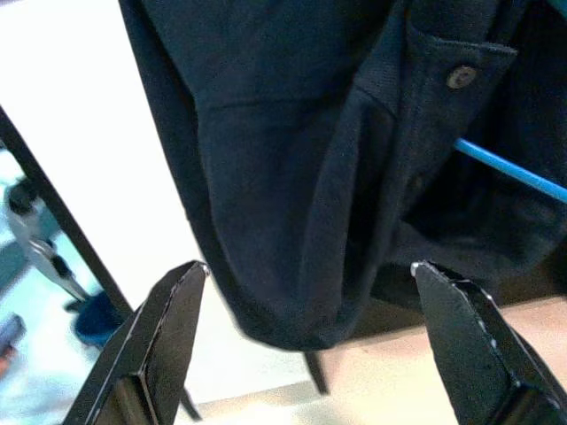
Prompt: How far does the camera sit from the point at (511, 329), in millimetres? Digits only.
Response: 76

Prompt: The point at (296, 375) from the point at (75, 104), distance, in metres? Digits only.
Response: 0.729

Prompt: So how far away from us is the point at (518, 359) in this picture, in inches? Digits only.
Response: 2.7

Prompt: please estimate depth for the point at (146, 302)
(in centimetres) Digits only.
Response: 8.5

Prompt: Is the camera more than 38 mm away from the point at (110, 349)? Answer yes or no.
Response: Yes

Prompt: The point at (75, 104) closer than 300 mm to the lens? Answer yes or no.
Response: No

